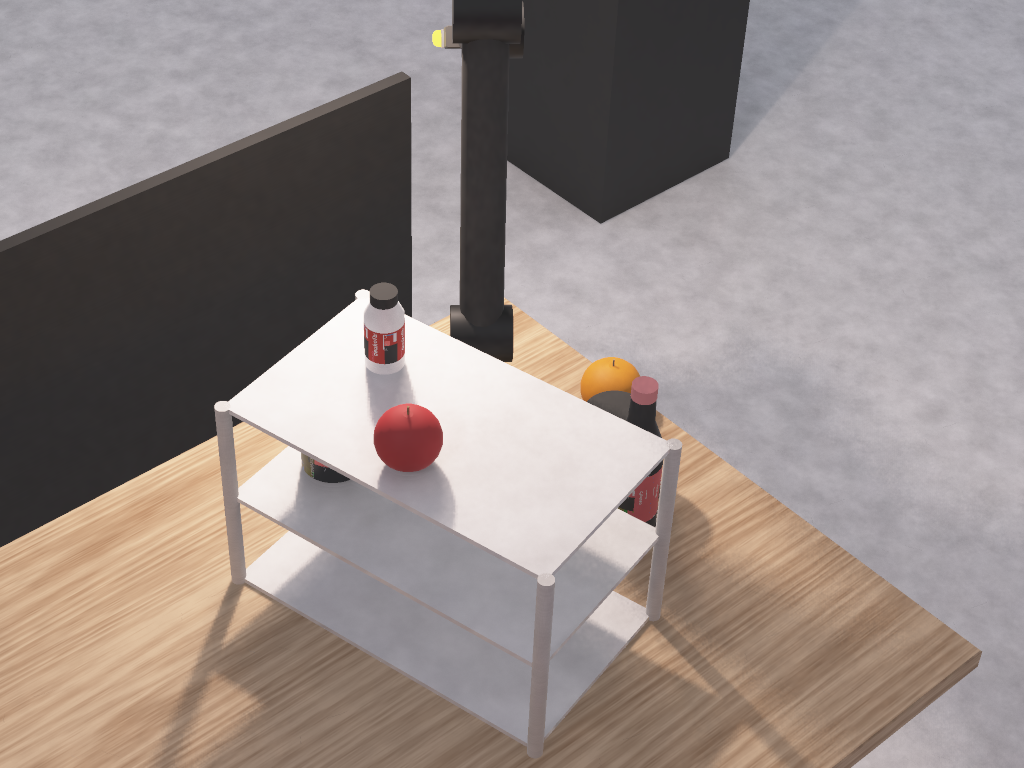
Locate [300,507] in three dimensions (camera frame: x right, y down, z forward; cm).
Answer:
(-23.3, 13.6, 201.5)

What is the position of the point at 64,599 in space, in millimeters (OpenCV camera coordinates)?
(-510, 245, 2086)

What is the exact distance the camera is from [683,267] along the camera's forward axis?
3.598 m

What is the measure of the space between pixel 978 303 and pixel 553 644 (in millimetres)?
1920

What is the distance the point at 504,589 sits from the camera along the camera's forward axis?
1.934 m

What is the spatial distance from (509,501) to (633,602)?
1.051 ft

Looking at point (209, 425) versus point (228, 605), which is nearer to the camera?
point (228, 605)

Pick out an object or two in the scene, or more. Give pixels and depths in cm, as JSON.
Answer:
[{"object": "bottle", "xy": [384, 330], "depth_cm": 194.5}]

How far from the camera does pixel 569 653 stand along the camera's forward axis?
80.38 inches

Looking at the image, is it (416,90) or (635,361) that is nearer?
(635,361)

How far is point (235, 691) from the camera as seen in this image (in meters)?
1.994

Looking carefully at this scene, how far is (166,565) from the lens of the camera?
2.130 meters

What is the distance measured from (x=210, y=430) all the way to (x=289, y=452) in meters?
0.543

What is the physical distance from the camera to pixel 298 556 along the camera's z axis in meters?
2.139

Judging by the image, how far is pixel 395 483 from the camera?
1861 millimetres

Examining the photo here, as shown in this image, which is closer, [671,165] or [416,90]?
[671,165]

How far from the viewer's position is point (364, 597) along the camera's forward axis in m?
2.094

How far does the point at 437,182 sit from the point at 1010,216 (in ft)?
3.876
